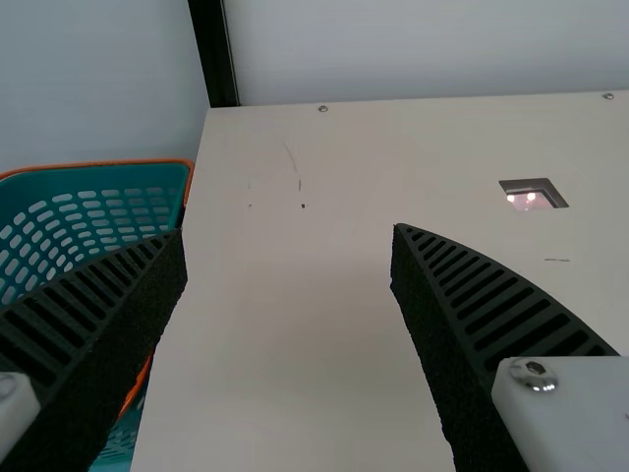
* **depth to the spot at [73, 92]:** 23.7 inches
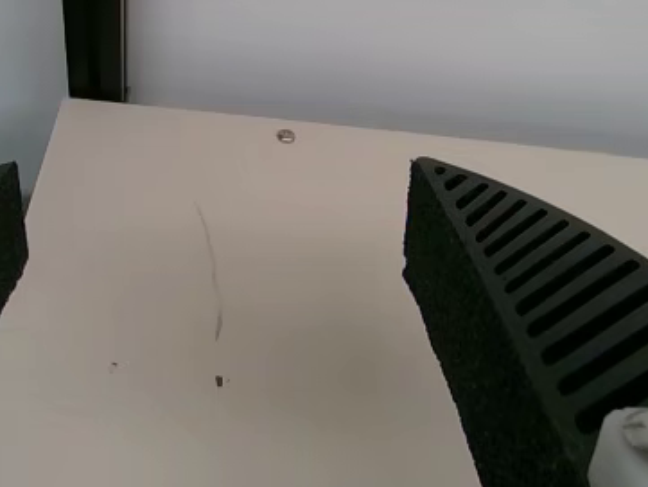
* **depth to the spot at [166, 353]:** 16.1 inches
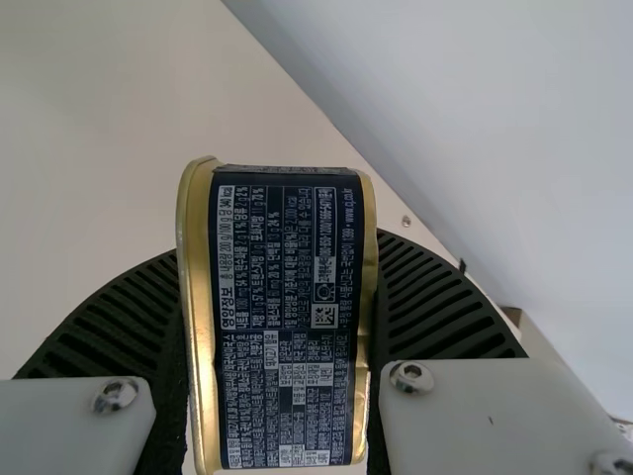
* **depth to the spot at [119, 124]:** 10.0 inches
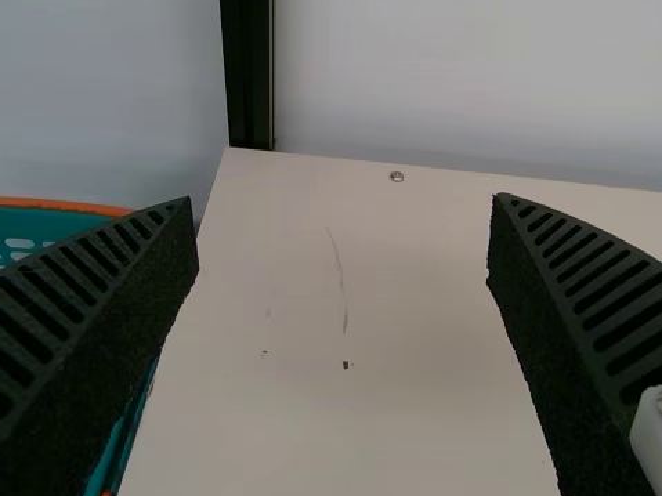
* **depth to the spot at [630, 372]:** 3.1 inches
